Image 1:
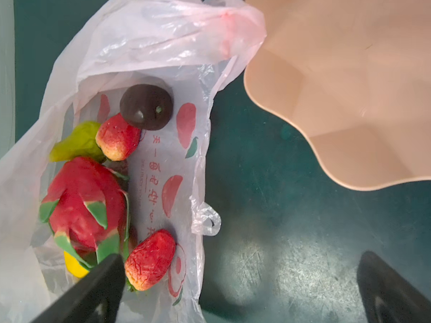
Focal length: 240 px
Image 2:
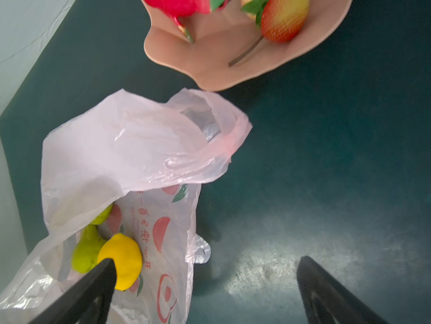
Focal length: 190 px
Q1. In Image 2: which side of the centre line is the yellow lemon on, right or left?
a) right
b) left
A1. b) left

